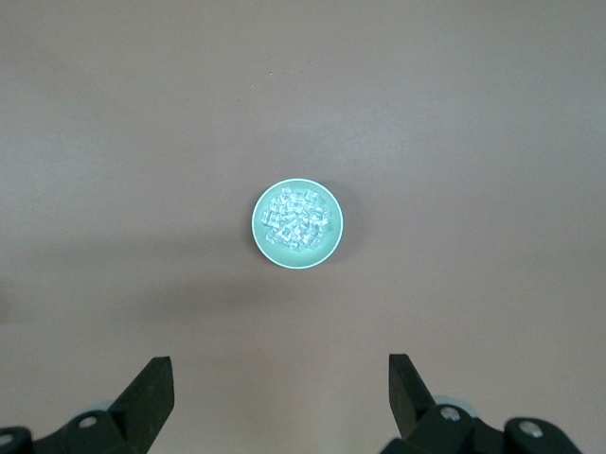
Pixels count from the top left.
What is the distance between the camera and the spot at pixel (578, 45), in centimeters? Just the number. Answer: 56.4
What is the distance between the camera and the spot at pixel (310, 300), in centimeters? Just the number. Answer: 61.3
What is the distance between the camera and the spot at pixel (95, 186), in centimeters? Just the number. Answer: 58.4
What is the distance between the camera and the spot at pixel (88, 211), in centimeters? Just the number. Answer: 58.9
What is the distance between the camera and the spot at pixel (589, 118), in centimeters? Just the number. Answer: 57.8
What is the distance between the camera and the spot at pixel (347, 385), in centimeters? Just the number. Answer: 63.4
